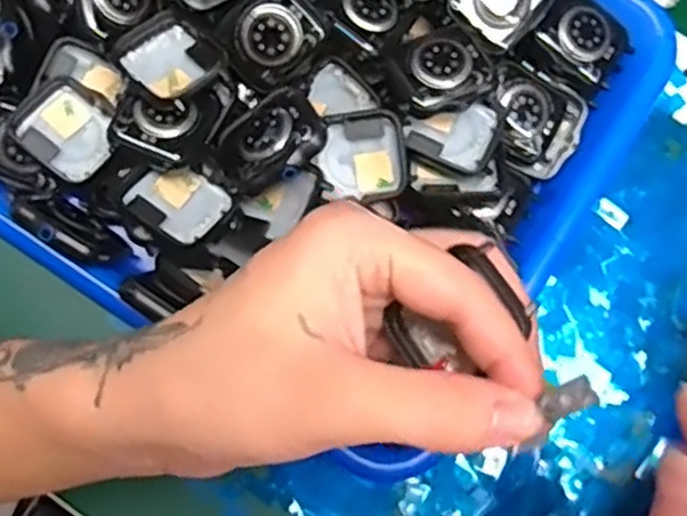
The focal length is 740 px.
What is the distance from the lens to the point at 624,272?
1.128 ft

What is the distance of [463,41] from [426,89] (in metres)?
0.029

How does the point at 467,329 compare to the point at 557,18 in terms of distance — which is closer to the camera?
the point at 467,329

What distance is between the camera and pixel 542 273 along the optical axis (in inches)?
12.50

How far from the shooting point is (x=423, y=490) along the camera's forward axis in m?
0.326

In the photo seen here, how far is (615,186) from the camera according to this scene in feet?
1.146

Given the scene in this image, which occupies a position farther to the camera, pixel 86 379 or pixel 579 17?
pixel 579 17

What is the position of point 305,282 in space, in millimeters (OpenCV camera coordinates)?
(-11, 7, 207)

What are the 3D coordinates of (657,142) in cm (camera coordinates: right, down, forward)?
(15.1, -5.6, 35.6)

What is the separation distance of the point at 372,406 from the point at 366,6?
196mm

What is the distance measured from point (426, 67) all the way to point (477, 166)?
47 millimetres

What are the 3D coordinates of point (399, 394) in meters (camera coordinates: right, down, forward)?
(0.014, 0.035, 0.192)

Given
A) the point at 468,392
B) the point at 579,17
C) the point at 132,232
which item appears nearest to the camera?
the point at 468,392

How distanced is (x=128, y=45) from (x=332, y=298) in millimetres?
167

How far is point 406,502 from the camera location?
0.325 metres

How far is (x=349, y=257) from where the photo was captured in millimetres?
210

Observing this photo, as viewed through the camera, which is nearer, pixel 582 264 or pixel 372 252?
pixel 372 252

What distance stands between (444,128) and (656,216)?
0.369ft

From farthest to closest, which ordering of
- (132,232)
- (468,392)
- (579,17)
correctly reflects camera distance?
(579,17)
(132,232)
(468,392)

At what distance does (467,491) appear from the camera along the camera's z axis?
32.5 centimetres

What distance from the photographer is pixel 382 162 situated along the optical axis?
31.2cm

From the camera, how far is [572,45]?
1.090ft

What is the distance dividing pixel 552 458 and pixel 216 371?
0.186 metres
